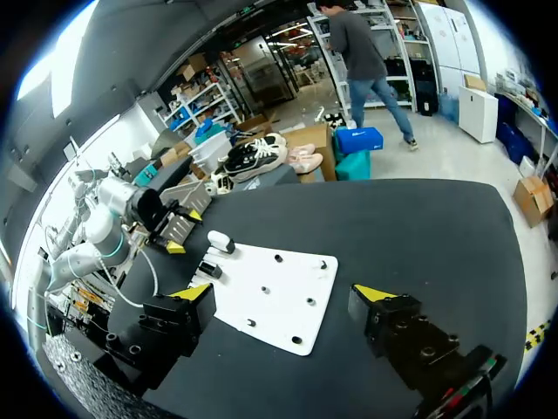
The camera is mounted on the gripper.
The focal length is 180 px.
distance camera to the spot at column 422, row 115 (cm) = 180
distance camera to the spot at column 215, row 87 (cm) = 277
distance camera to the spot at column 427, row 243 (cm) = 23
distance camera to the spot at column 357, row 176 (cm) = 117
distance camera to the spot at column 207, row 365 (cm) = 23
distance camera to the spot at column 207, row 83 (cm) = 262
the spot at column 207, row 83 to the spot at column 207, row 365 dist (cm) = 397
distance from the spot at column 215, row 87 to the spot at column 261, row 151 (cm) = 326
